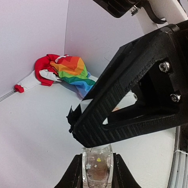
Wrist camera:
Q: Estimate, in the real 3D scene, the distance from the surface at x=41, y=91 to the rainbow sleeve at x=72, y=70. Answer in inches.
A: I get 7.2 inches.
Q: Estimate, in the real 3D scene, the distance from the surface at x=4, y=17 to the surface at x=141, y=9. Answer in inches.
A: I get 21.6 inches.
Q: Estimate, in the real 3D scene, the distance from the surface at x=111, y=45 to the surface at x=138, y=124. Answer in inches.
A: I get 25.2 inches.
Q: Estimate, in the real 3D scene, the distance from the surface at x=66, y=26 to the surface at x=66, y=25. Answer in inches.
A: I get 0.3 inches.
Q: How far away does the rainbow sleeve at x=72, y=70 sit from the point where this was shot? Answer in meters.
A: 0.639 meters from the camera.
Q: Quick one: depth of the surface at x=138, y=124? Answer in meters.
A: It's roughly 0.074 meters from the lens.
